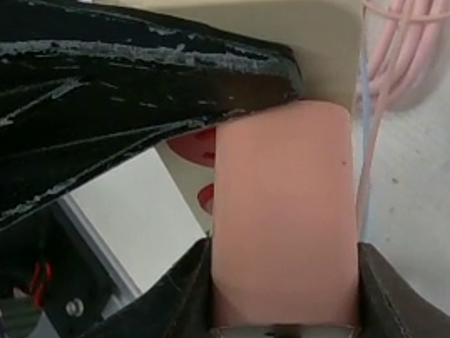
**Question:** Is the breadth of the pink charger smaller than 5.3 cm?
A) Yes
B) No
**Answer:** A

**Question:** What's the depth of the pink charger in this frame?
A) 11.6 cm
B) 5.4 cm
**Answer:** A

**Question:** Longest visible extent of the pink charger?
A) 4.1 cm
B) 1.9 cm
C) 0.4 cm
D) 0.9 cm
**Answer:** A

